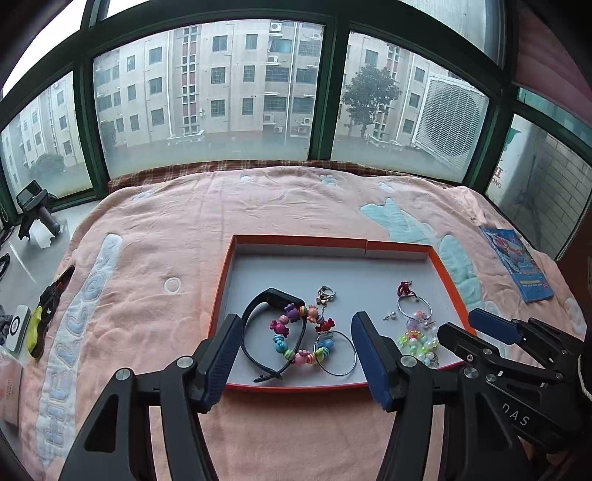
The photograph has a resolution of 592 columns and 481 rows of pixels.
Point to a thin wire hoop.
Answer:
(337, 355)

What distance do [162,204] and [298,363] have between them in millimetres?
382

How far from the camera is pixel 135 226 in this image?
0.331 m

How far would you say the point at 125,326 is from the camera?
205 millimetres

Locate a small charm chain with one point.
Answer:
(324, 300)

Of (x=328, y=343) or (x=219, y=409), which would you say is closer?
(x=219, y=409)

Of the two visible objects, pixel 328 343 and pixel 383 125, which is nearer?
pixel 328 343

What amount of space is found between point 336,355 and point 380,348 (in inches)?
5.86

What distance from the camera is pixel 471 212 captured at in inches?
19.41

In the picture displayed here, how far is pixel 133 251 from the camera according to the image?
28.8 cm

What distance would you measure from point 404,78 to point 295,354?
2.144 ft

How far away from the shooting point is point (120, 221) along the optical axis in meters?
0.339

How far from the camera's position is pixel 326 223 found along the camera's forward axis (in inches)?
14.94

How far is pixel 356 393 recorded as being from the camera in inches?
7.35

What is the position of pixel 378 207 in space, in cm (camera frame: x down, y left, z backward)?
(-10.3, -16.8, -43.9)

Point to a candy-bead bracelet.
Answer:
(296,339)

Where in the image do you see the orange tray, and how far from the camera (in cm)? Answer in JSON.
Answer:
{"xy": [333, 242], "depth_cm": 30.8}

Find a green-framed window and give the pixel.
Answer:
(326, 93)

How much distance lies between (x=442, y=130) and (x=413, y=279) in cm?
56.0

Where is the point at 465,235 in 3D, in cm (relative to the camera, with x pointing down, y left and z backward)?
(-5.1, -37.9, -40.9)

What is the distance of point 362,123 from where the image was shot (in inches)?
19.48

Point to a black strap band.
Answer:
(259, 326)
